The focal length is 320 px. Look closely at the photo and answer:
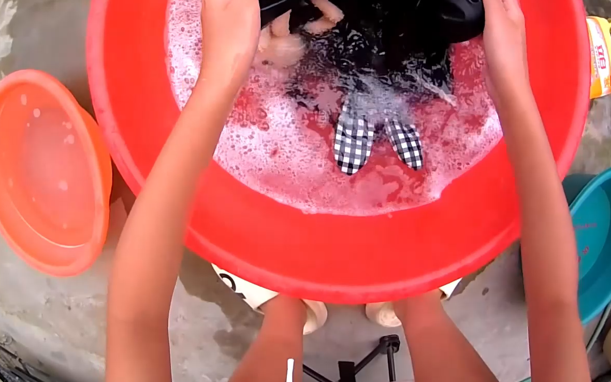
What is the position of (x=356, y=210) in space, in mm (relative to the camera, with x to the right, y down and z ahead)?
(73, 28, 451)

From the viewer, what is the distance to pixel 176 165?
227 mm

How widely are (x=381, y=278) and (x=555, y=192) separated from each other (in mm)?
215

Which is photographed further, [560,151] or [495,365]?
[495,365]

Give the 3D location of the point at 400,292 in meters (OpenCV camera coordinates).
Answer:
(0.110, 0.115, 0.342)

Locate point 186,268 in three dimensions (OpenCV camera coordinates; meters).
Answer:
(-0.219, 0.143, 0.550)

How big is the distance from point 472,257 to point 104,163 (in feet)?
1.604

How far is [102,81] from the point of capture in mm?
274

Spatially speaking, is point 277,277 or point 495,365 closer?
point 277,277

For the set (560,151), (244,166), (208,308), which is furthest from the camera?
(208,308)

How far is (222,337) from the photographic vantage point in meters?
0.609

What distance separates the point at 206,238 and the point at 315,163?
0.562 feet

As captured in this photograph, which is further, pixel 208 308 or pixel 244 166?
pixel 208 308

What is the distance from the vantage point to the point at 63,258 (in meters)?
0.449

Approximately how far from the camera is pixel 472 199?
1.279 feet

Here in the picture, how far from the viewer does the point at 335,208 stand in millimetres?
455

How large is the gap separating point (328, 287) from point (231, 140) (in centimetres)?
22.3

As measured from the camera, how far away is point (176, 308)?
23.14 inches

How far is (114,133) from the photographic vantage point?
290 millimetres

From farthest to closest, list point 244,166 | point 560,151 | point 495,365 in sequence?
point 495,365 → point 244,166 → point 560,151

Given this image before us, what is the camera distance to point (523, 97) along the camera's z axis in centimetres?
22.2

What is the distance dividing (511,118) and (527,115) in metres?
0.015

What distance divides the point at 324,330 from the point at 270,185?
0.334 m
